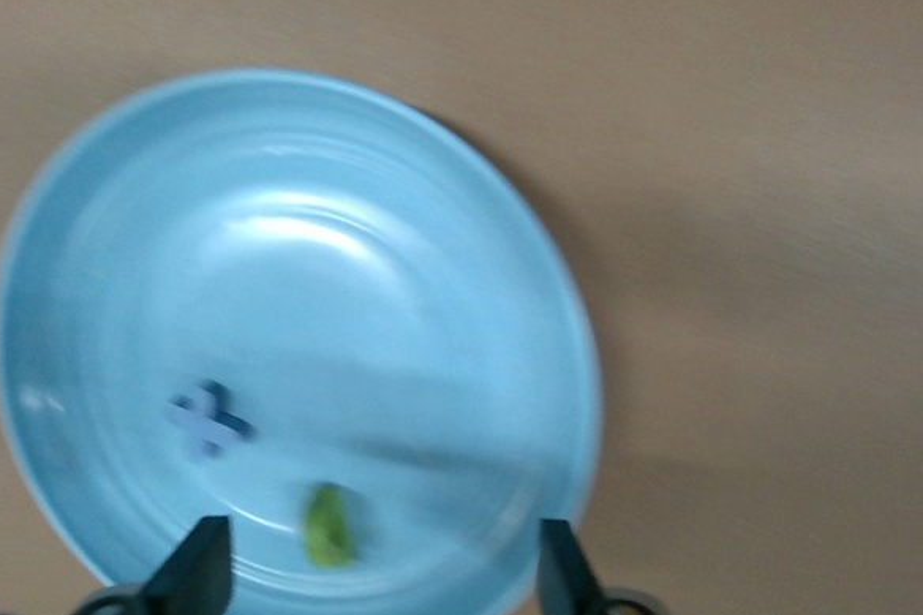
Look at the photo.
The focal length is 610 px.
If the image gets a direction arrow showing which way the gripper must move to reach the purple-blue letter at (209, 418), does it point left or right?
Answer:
Left
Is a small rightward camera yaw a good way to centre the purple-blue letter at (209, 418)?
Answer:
No
